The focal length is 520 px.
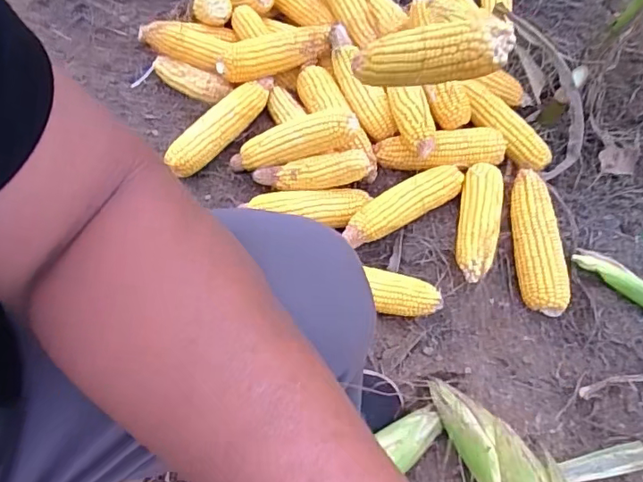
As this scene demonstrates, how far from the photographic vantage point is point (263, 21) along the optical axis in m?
0.947

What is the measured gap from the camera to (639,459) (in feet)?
1.926

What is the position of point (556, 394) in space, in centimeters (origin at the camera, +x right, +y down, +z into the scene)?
(29.9, 19.5, 67.6)

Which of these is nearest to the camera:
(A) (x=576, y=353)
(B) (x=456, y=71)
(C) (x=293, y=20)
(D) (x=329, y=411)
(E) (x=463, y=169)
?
(D) (x=329, y=411)

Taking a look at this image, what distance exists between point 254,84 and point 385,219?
0.310 m

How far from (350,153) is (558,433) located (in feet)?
1.487

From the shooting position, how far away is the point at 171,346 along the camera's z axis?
20.1 cm

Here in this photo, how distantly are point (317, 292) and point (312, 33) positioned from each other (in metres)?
0.638

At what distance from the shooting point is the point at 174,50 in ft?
2.859

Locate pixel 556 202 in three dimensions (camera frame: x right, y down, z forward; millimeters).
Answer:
(354, -59, 799)

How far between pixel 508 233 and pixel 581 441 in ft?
0.937

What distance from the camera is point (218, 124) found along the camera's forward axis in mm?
809

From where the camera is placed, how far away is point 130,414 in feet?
0.689

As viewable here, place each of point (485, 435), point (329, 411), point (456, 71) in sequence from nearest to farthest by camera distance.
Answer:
point (329, 411) < point (456, 71) < point (485, 435)

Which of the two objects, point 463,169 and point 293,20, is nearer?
point 463,169

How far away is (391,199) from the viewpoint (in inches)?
29.44

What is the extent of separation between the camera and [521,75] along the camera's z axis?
93.8 centimetres

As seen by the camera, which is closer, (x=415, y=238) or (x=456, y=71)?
(x=456, y=71)

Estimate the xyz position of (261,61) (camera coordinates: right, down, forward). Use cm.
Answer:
(-9.8, -29.3, 84.6)

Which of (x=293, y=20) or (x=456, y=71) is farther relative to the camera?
(x=293, y=20)

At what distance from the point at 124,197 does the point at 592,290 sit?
0.710m

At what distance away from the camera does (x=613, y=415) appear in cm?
66.3

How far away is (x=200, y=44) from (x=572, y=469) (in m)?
0.809
